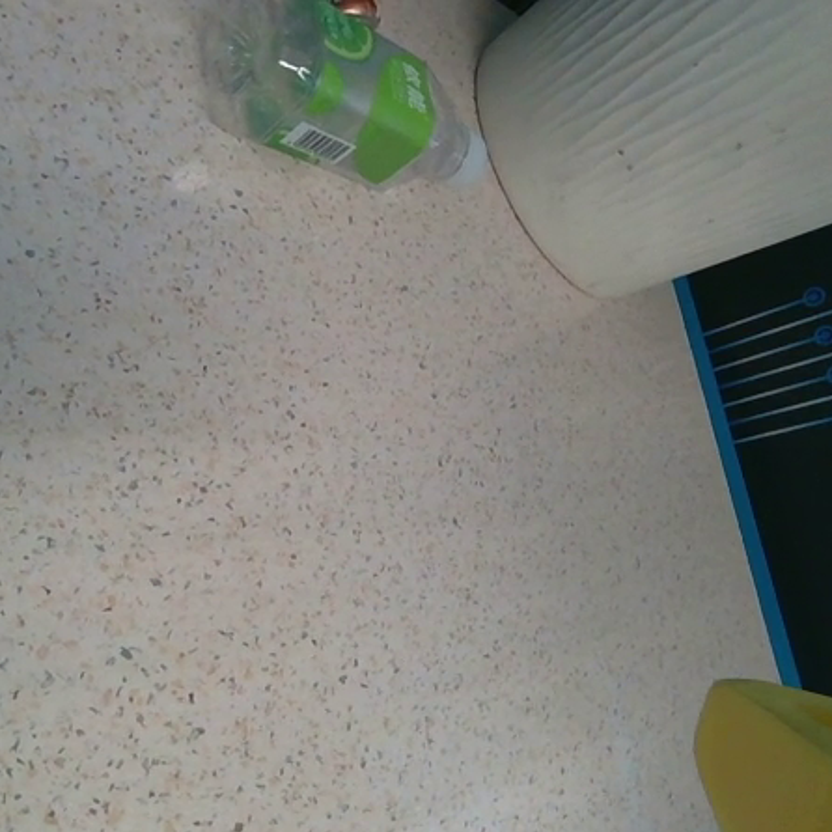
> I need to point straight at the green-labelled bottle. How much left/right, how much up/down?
3 millimeters right, then 66 millimeters up
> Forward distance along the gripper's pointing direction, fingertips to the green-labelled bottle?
286 millimeters
